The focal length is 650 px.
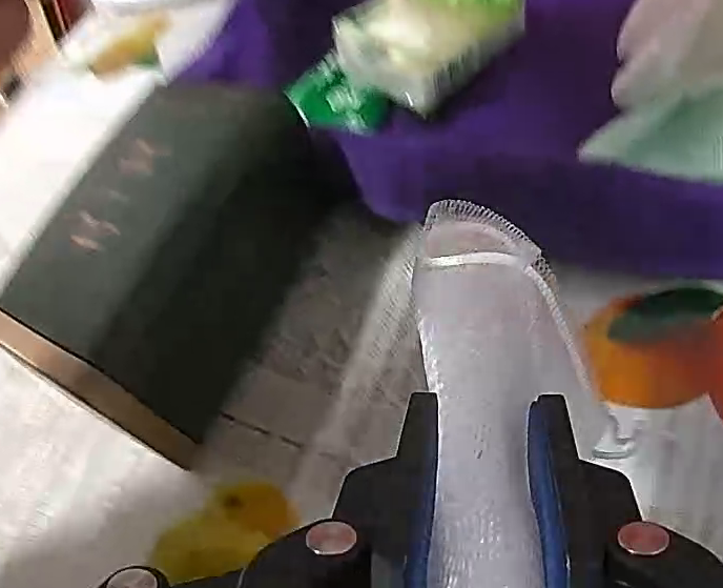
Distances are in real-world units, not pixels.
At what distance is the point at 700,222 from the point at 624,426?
0.066m

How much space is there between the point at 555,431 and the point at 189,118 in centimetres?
17.4

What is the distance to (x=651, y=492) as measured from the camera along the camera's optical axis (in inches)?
6.47

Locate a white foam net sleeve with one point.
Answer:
[483,332]

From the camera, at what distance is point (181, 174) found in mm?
204

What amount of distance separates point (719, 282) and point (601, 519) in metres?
0.144

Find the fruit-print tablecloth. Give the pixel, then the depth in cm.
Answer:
[705, 353], 17.9 cm

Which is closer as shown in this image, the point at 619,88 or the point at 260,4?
the point at 619,88

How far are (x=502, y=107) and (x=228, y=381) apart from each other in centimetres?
15.4

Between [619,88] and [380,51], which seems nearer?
[619,88]

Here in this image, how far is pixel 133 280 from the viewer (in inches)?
7.26

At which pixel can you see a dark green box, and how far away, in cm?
(137,258), 18.9 cm

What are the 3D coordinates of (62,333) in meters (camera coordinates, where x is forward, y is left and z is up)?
(0.182, 0.092, -0.013)

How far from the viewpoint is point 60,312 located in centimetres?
18.7

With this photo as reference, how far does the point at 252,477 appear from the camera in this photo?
21.0 centimetres

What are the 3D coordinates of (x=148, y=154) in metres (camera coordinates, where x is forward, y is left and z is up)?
(0.217, 0.076, 0.047)

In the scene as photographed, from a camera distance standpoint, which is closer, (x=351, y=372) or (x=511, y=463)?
(x=511, y=463)

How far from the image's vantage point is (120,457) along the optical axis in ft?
0.753

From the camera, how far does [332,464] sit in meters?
0.204

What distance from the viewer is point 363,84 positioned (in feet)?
0.892
